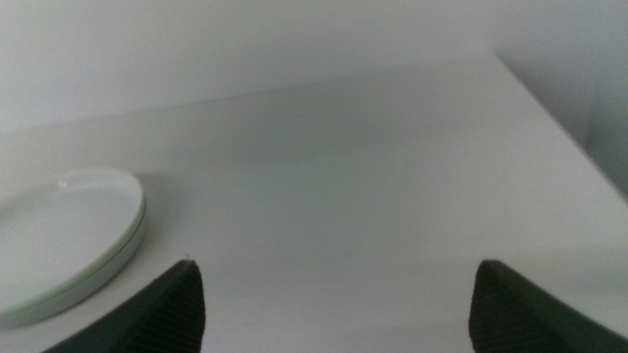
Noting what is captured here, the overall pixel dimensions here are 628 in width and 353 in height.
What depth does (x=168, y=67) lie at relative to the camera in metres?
0.618

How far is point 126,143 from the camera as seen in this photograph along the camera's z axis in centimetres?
58.6

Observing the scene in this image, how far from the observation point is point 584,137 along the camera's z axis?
674 millimetres

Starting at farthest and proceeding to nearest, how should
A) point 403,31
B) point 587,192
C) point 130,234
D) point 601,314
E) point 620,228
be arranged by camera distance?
point 403,31, point 130,234, point 587,192, point 620,228, point 601,314

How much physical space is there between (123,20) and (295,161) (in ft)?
1.039

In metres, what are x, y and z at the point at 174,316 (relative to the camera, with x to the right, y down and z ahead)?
(-0.029, 0.030, 0.098)

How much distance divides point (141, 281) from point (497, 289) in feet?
1.017

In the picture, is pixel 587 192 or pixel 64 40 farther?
pixel 64 40

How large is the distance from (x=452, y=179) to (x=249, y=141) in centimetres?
24.2

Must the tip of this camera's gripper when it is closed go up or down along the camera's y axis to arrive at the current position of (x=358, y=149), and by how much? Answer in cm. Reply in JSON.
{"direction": "up", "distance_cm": 6.2}

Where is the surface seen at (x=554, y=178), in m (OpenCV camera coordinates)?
(0.205, 0.000, 0.370)

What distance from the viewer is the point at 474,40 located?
1.950 ft

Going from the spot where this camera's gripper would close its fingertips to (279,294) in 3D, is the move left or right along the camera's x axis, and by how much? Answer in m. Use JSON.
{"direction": "left", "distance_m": 0.028}

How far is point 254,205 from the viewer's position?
0.415 metres

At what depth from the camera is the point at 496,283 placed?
0.104 metres

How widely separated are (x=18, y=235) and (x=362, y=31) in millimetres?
462

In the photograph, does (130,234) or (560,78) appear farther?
(560,78)

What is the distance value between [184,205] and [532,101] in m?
0.381

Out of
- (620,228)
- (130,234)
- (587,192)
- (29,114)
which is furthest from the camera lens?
(29,114)

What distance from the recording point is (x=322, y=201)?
401 millimetres

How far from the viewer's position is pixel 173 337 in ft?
0.319

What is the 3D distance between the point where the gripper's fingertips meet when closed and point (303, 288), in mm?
207

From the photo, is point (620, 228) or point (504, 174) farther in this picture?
point (504, 174)

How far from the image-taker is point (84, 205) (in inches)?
18.32

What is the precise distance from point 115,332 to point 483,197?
337 mm

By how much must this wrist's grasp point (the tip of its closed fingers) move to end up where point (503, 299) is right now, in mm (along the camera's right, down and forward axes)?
(37, -5, -19)

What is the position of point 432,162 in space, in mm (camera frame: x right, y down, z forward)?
(117, -16, 418)
